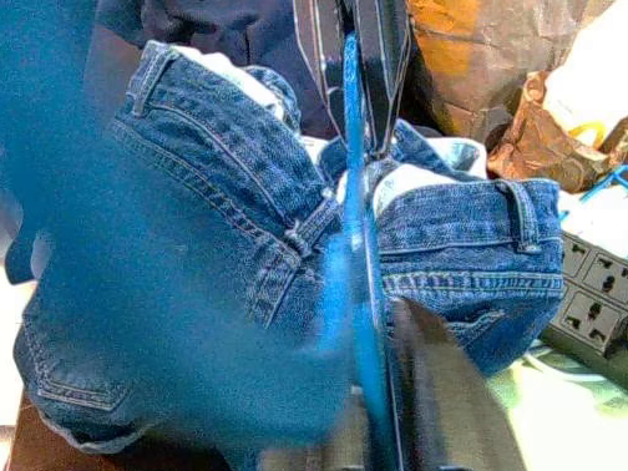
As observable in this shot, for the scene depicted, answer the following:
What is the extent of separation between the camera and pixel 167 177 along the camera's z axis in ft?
0.951

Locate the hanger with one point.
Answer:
[354,137]

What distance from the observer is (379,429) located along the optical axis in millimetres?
76

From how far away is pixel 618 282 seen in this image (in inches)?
13.59

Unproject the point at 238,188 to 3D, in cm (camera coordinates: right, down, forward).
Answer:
(-4.3, -2.7, 29.3)

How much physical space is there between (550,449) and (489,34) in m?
0.390

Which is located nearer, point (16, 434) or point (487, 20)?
point (16, 434)

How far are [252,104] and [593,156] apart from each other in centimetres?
33.6

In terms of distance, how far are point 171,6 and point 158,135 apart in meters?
0.244

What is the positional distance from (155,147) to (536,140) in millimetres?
381

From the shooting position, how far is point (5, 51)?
12.2 cm

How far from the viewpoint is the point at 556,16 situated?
494mm

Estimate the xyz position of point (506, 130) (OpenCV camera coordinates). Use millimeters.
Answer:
(200, -110, 522)

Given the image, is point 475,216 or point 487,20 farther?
point 487,20

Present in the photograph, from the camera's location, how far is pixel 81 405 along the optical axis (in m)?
0.273

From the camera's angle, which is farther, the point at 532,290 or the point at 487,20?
the point at 487,20

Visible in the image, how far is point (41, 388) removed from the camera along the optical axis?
10.98 inches

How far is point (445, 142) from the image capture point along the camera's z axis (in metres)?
0.412
